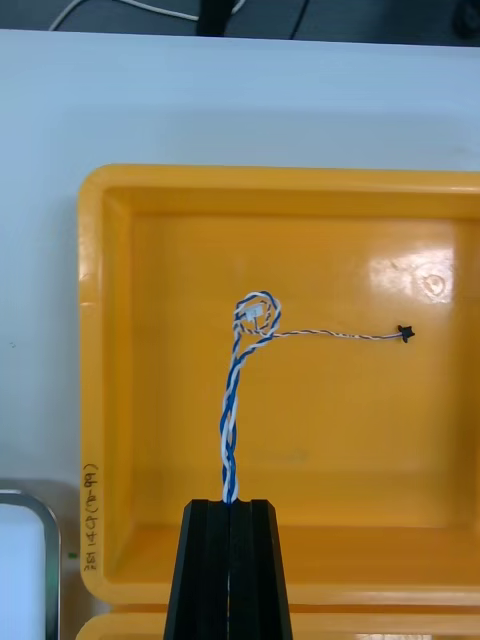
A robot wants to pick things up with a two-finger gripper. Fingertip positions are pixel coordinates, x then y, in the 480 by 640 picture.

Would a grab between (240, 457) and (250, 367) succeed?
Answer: Yes

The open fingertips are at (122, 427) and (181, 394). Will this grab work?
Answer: No

